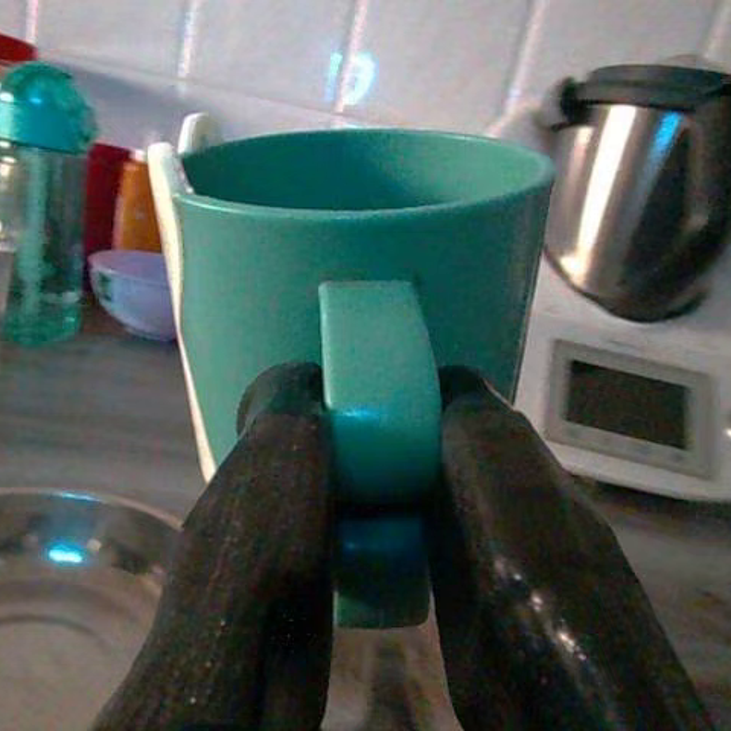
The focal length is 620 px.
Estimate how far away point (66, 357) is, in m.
0.495
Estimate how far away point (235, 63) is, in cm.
71.5
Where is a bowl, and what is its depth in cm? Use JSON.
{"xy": [128, 280], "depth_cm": 53.4}
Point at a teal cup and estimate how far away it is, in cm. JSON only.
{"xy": [372, 255], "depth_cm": 9.5}
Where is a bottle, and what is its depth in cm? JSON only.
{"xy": [43, 122], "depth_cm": 45.2}
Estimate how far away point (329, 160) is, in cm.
17.8
